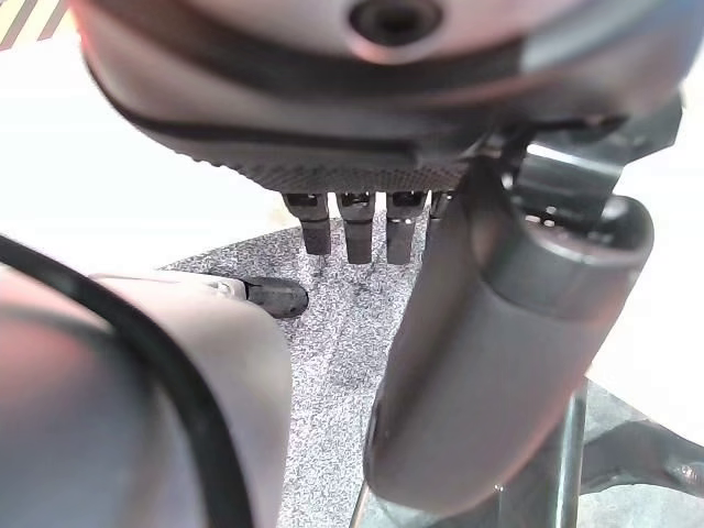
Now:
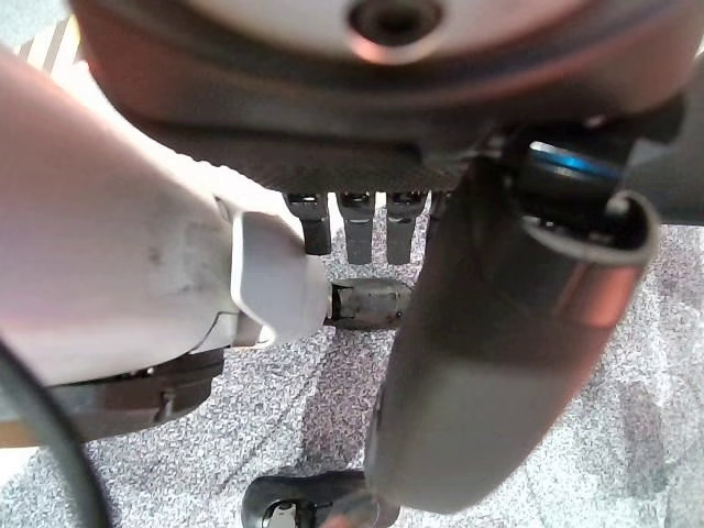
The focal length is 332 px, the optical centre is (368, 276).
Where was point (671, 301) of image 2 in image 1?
hidden
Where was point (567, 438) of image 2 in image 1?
hidden
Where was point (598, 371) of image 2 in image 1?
hidden
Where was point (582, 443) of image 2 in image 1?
hidden
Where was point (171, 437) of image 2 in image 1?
hidden
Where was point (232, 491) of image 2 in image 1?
hidden
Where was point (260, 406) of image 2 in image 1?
hidden
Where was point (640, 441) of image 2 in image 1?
hidden
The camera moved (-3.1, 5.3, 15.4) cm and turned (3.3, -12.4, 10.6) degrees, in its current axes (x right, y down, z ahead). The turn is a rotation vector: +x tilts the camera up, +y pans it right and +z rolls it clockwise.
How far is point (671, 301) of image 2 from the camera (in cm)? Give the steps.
In image 1: hidden, so can't triangulate
Estimated depth ≈ 45.9 cm
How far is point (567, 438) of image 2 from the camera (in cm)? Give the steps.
In image 1: hidden, so can't triangulate
Estimated depth ≈ 43.1 cm
